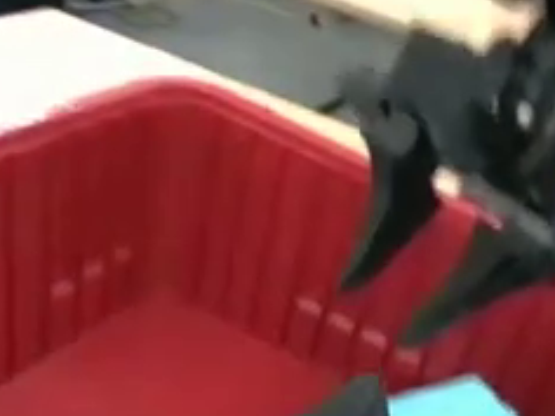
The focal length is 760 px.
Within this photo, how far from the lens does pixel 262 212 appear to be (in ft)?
2.107

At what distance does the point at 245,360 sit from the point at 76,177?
19.7 centimetres

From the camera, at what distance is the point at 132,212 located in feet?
2.125

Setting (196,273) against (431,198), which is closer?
(431,198)

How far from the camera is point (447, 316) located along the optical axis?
35.3 centimetres

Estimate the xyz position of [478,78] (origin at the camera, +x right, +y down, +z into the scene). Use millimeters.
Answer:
(87, -56, 326)

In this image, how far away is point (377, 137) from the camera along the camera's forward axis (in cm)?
37.5

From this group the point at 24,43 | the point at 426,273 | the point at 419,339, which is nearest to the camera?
the point at 419,339

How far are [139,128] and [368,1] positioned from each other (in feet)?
4.515

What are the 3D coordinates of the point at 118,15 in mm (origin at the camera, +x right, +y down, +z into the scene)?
(-730, -925, 4083)

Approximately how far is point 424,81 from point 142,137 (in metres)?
0.317

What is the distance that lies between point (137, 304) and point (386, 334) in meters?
0.221

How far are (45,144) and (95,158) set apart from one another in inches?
1.97

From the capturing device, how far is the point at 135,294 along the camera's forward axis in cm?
69.1

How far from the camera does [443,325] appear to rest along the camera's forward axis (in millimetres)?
355

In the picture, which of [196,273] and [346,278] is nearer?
[346,278]

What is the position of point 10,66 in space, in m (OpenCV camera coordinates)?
(-0.332, -0.178, 1.111)

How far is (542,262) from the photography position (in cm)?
32.3

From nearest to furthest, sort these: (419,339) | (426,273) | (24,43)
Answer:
(419,339) < (426,273) < (24,43)

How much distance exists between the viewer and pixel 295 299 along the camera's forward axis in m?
0.648

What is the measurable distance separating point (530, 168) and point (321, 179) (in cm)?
29.3

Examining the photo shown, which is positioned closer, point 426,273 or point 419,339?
point 419,339

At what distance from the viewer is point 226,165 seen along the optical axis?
2.123 feet
